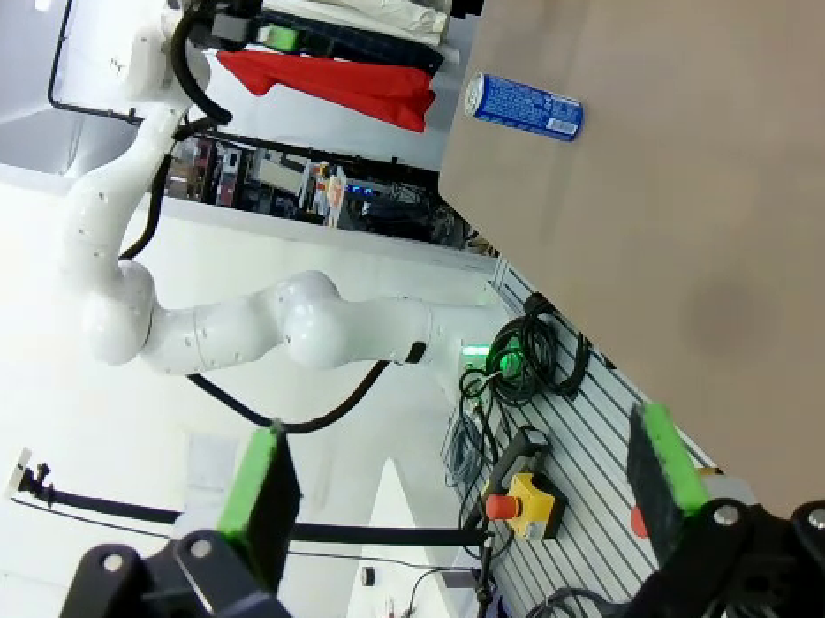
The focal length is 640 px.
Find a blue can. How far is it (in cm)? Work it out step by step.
Location: (500, 101)
Endpoints: (467, 92), (582, 121)
Size in pixels = sqrt((582 - 467)**2 + (121 - 92)**2) = 119 px
Real size ~ 13.9 cm
Depth = focal length * real size / size in pixels = 640 * 13.9 / 119 = 74.8 cm
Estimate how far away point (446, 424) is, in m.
2.440
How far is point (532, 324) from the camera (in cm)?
100.2
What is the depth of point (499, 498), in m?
0.846
